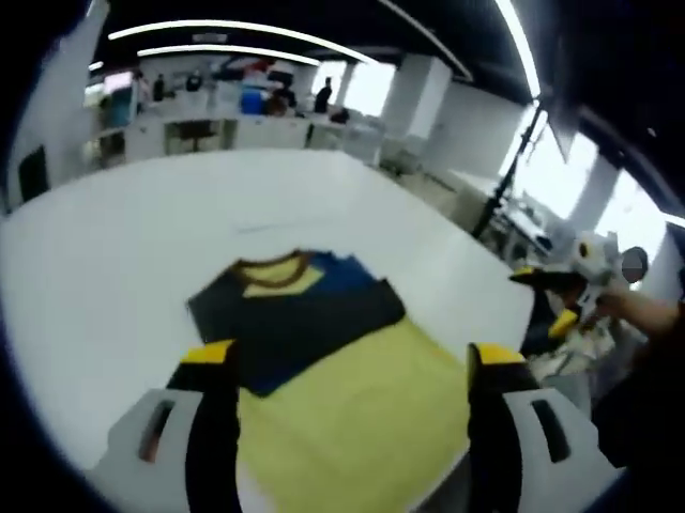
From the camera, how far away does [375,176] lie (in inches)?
39.47

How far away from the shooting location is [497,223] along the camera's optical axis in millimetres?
2064

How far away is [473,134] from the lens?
3883mm

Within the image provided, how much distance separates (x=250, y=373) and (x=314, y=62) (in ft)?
25.398

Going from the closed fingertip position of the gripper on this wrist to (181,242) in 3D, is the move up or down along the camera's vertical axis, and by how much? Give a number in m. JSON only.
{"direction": "up", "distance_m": 0.068}

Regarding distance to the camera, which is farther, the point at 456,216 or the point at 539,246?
the point at 456,216

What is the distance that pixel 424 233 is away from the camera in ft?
2.231

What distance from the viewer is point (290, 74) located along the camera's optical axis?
12.091 ft

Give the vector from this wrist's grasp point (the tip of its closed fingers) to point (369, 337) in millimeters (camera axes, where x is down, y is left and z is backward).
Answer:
(83, -31, -210)

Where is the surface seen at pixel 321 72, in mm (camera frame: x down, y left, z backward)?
(-5420, 893, -5275)

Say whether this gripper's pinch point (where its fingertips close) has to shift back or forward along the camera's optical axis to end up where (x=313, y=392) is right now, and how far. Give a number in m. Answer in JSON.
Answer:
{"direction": "forward", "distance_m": 0.115}

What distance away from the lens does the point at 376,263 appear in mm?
494

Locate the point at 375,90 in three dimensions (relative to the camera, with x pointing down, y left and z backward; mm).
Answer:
(-4002, -597, -4614)

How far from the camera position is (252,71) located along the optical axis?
13.841ft

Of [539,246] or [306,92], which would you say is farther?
[306,92]

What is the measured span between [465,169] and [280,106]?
3972mm

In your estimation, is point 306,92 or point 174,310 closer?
point 174,310

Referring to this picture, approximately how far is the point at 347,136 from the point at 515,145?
11.918 ft

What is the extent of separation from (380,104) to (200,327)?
5773 millimetres

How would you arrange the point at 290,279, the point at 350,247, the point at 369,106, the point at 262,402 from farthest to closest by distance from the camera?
the point at 369,106
the point at 350,247
the point at 290,279
the point at 262,402

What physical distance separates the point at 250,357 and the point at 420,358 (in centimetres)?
25.2

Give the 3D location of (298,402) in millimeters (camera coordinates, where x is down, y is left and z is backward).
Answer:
(182, 64, -224)

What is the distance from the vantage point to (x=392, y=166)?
3.397 meters

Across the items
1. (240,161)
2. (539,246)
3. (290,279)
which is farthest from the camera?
(240,161)

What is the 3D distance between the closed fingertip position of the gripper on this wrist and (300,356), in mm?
185

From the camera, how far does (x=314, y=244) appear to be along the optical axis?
0.486 metres

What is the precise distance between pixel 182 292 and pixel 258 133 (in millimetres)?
2173
